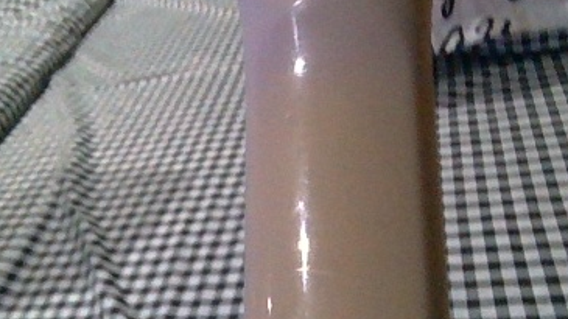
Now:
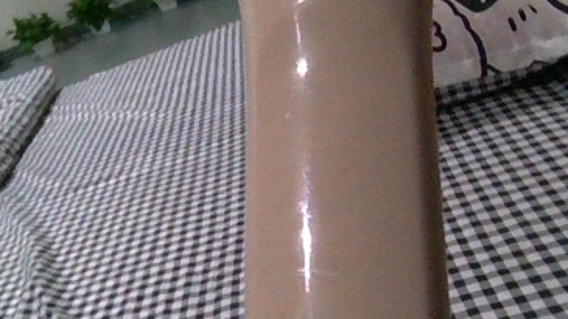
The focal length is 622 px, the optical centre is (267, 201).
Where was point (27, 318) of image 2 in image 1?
[52, 211]
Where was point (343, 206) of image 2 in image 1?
moved
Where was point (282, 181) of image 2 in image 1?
moved
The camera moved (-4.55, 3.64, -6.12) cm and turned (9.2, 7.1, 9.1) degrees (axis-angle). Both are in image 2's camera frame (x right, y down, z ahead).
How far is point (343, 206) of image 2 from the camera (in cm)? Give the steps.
Match in image 1: it moved, so can't triangulate
Estimated depth ≈ 7.1 cm
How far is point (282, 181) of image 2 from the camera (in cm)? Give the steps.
Match in image 1: it moved, so can't triangulate
Estimated depth ≈ 7.5 cm
